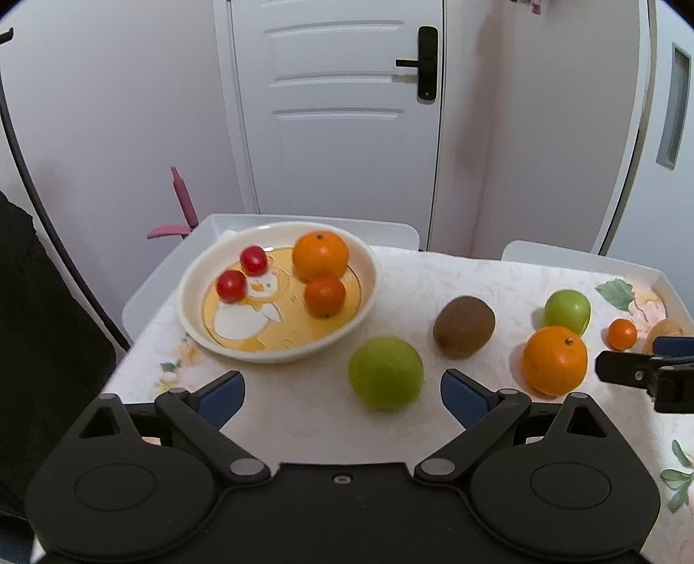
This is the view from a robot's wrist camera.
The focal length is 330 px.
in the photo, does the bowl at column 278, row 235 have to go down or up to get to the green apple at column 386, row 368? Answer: down
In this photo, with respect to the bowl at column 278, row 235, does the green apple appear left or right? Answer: right
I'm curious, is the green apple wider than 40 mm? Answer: Yes
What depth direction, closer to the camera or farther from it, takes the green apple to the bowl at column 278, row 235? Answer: farther
